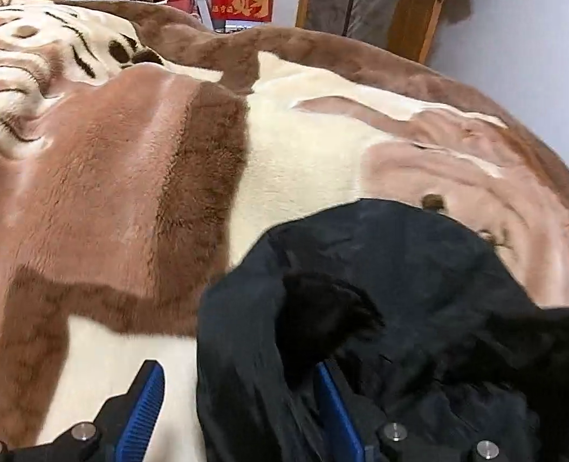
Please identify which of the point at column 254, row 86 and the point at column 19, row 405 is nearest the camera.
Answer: It's the point at column 19, row 405.
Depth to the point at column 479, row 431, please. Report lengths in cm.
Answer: The camera is 14.8 cm from the point at column 479, row 431.
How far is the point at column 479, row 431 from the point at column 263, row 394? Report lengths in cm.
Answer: They're about 15.5 cm apart.
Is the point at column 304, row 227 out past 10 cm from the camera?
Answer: yes
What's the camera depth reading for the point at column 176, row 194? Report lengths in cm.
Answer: Its depth is about 23.9 cm.
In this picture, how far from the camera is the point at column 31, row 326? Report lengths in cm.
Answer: The camera is 17.9 cm from the point at column 31, row 326.
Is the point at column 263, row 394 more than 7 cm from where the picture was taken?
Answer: yes
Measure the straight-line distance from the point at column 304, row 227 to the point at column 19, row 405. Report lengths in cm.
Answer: About 23.1 cm apart.
